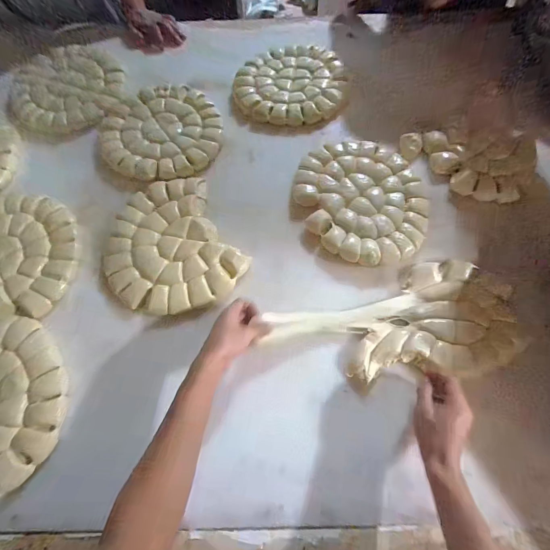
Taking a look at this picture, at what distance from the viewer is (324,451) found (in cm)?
44.9

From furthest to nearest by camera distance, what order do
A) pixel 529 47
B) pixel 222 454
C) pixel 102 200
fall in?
pixel 529 47
pixel 102 200
pixel 222 454

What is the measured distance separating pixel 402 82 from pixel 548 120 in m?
0.368

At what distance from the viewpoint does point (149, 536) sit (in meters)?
0.318

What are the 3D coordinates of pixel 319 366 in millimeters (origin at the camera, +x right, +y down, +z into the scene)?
(74, 150, 483)

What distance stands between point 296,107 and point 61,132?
0.558 metres

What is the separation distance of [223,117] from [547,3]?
0.730 metres

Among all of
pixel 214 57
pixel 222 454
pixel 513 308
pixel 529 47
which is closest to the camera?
pixel 222 454

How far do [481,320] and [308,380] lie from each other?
0.303 metres

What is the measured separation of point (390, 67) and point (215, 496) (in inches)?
42.21

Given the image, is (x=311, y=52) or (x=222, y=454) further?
(x=311, y=52)

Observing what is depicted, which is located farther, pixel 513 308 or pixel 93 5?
pixel 93 5

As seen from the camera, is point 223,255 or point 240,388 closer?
point 240,388

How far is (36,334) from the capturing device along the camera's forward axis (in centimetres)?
48.7

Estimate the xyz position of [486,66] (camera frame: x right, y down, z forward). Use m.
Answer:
(0.522, -0.514, 0.725)

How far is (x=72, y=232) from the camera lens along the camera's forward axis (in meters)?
0.573

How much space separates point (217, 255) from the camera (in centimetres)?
54.2

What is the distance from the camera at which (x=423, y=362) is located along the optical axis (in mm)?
460

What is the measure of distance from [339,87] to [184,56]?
1.545 ft

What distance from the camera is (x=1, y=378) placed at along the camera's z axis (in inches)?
18.17

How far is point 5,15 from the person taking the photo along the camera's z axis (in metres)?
0.832

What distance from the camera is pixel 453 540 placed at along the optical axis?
1.074 feet

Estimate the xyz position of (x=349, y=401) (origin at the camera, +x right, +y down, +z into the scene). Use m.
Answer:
(0.119, 0.202, 0.467)
